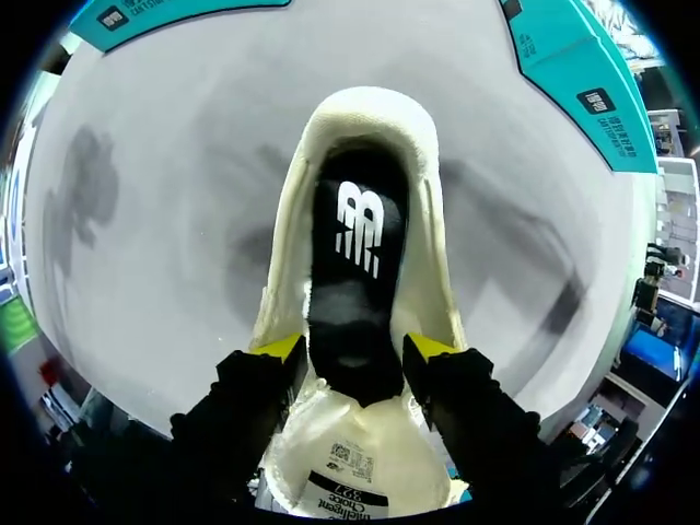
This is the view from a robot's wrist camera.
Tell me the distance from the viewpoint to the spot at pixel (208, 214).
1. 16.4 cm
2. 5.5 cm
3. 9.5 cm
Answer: 1
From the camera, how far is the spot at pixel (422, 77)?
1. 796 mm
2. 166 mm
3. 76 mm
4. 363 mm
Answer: 2
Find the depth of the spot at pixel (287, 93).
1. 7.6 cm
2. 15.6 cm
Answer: 2
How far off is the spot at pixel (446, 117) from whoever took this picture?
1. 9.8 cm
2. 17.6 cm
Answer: 2
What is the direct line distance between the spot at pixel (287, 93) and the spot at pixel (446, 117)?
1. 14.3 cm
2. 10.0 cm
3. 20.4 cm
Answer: 1
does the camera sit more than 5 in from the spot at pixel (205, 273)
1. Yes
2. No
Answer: 1
